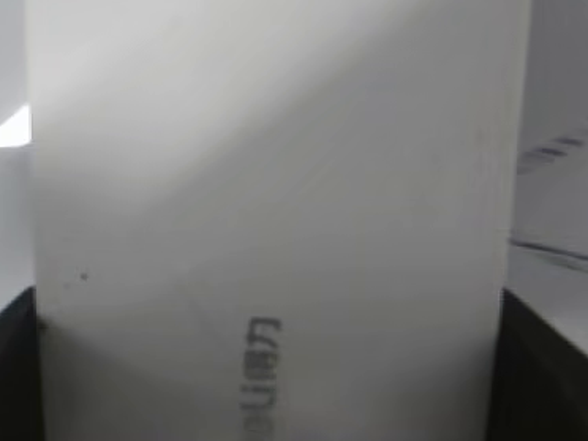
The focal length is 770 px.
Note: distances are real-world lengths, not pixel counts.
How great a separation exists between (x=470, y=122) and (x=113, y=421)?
0.060 meters

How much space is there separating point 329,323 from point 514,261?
2.68 inches

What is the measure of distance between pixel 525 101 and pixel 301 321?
71 mm

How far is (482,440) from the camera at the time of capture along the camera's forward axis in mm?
108

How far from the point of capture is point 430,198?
3.81 inches

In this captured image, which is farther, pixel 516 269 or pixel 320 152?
pixel 516 269

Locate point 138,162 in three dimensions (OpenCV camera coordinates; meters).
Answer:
(-0.019, -0.007, 0.095)

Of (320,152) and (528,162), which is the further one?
(528,162)

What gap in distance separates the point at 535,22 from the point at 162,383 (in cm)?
9.1

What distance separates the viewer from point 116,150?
0.311 ft

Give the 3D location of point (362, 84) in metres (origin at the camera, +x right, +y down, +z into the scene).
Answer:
(0.008, -0.016, 0.093)

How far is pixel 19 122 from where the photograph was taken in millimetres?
142

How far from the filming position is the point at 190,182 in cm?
9.6

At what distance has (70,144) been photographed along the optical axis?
0.311ft

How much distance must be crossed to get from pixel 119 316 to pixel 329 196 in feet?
0.102

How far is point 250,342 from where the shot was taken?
0.101 meters

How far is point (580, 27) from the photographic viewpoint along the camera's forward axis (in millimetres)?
141

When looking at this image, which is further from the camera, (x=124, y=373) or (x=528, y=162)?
(x=528, y=162)

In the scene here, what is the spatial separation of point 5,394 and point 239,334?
29 millimetres

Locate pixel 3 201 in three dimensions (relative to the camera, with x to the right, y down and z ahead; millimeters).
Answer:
(-55, -4, 146)

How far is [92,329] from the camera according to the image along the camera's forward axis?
0.331ft
